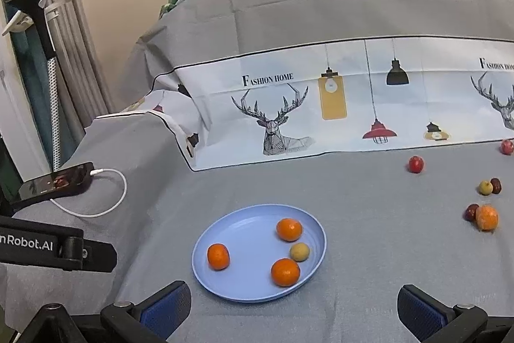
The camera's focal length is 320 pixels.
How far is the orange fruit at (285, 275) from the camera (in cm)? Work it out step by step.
Physical size ≈ 3.7 cm
Edges: (285, 258), (285, 286)
Size in the image = 286 − 258 = 28 px
Distance from the camera = focal length × physical size ÷ size in the image = 320 × 3.7 ÷ 28 = 42.3 cm
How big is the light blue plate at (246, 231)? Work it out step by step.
Physical size ≈ 19.4 cm
Edges: (193, 270), (325, 236)
Size in the image = √((325 − 193)² + (270 − 236)²) = 136 px
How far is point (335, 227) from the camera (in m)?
0.495
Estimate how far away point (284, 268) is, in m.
0.405
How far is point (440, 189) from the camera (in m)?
0.528
